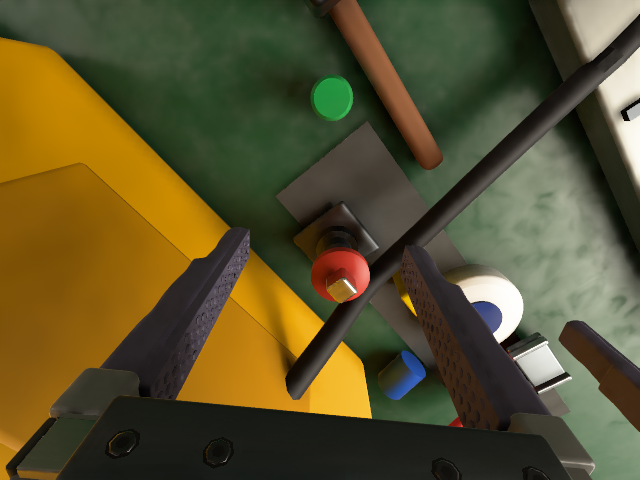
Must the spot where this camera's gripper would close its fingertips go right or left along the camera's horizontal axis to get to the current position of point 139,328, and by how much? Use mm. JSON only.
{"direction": "left", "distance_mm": 54}

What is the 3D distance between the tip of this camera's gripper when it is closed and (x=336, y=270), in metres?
0.105

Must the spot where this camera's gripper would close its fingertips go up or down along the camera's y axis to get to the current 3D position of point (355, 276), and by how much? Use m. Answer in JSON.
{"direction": "down", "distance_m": 0.026}

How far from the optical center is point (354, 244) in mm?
326

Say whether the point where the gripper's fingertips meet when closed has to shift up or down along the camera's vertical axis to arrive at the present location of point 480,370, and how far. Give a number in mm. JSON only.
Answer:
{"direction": "down", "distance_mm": 30}

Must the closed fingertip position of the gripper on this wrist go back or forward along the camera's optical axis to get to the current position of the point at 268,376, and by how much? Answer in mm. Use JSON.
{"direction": "forward", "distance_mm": 78}

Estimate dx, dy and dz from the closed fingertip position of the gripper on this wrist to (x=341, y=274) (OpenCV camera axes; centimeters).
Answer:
(1.4, 2.2, 9.1)

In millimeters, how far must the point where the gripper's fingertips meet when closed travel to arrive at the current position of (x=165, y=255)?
135

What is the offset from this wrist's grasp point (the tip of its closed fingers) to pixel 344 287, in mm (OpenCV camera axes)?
(17, 33, 88)

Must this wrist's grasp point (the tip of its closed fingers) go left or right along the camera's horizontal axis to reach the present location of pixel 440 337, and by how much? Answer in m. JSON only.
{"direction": "right", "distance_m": 0.038}

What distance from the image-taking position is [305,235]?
339 mm

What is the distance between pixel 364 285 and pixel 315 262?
0.158 ft

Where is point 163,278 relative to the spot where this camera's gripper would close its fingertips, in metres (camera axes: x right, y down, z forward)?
(-0.111, 0.021, 0.050)

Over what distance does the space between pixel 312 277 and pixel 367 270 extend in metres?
0.048

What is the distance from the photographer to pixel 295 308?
13.98 inches

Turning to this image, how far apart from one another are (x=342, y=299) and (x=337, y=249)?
42 millimetres

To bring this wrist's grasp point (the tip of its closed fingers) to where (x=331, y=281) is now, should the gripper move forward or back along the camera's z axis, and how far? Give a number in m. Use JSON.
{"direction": "forward", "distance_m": 0.093}

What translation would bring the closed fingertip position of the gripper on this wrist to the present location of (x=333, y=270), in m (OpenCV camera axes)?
(0.008, 0.020, 0.102)

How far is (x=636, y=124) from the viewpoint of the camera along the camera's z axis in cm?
27.4

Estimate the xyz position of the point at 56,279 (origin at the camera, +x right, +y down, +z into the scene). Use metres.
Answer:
(-0.132, 0.020, 0.159)
